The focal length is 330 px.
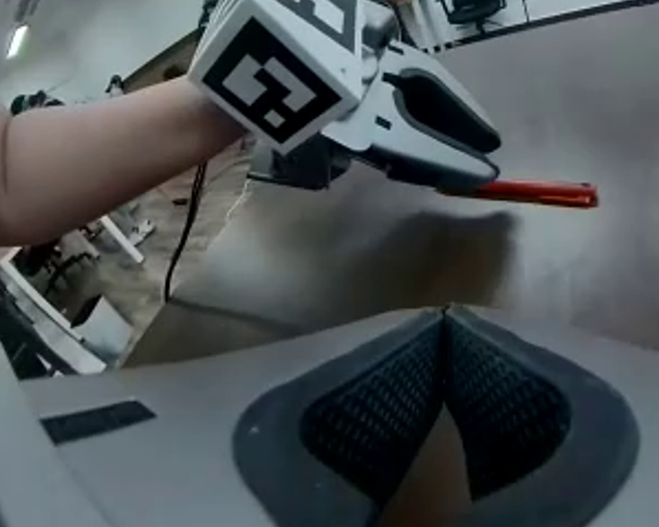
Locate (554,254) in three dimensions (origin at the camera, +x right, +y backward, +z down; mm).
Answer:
(142, -187, 3)

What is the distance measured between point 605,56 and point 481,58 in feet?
0.753

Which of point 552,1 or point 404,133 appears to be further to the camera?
point 552,1

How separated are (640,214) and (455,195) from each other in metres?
0.153

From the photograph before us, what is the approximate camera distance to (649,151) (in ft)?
0.572

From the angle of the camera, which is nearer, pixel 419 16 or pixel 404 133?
pixel 404 133

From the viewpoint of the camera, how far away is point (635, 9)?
0.303m

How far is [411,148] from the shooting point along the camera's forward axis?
0.181 meters

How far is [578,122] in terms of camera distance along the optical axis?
9.46 inches

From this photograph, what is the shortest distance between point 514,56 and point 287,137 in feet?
1.542

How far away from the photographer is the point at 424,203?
29.0 cm

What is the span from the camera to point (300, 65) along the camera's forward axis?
127 millimetres

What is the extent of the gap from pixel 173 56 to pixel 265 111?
3.628 meters

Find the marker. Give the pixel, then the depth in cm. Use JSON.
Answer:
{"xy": [547, 195], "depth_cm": 20.7}

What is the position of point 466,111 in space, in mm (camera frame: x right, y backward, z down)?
(94, -207, -106)

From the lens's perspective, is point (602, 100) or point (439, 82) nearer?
point (439, 82)

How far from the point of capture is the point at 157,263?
2.482m

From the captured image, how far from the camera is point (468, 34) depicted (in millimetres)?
2616
